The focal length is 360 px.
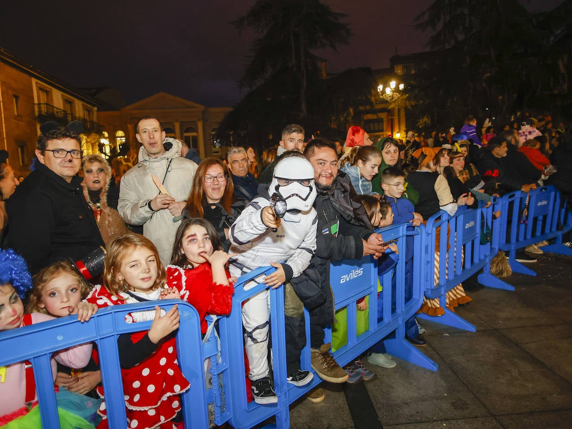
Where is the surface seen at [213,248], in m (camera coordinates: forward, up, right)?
(2.64, -0.25, -0.54)

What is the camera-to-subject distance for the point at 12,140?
24249 mm

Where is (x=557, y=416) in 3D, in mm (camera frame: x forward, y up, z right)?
(2788, -1611, 2171)

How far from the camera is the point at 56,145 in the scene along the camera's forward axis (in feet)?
8.49

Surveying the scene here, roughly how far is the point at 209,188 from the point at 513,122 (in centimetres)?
1370

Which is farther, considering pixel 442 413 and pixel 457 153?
pixel 457 153

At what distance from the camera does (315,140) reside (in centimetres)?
306

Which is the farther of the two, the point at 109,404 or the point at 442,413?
the point at 442,413

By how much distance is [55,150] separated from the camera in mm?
2584

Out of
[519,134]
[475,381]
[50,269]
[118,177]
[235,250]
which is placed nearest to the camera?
[50,269]

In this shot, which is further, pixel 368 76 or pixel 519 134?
pixel 368 76

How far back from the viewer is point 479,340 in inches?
159

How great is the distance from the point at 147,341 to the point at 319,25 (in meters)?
17.6

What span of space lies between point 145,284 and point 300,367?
1.30 metres

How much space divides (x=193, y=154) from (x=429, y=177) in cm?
339

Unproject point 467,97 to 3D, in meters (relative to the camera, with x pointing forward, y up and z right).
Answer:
(17.91, 5.96, 9.25)

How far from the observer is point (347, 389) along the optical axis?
131 inches

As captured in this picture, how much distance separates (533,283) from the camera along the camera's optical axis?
5.68 m

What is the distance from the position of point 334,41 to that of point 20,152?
22.6 meters

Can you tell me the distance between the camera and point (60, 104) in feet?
103

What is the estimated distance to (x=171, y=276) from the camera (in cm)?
238

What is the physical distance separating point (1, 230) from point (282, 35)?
54.6ft

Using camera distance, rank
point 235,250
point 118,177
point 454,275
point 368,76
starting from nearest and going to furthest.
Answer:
point 235,250 < point 454,275 < point 368,76 < point 118,177
